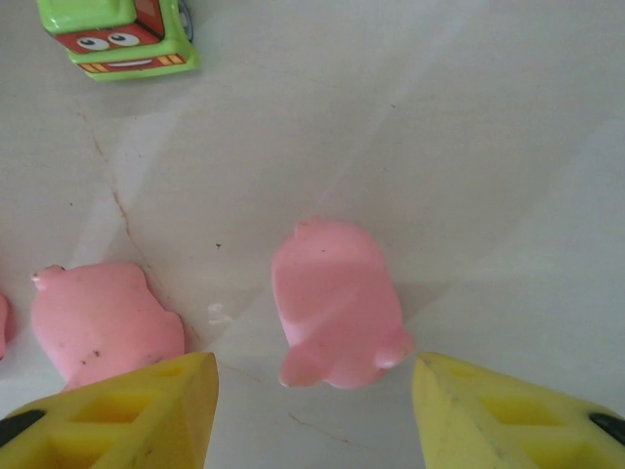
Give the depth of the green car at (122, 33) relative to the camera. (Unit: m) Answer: 0.081m
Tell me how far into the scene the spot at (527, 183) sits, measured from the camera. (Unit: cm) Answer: 10.2cm
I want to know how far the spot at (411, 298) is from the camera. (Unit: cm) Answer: 11.3cm
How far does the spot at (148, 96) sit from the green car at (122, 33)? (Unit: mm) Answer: 26mm
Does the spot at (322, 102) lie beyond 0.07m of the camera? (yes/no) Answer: yes
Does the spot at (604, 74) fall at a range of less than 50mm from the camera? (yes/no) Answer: no
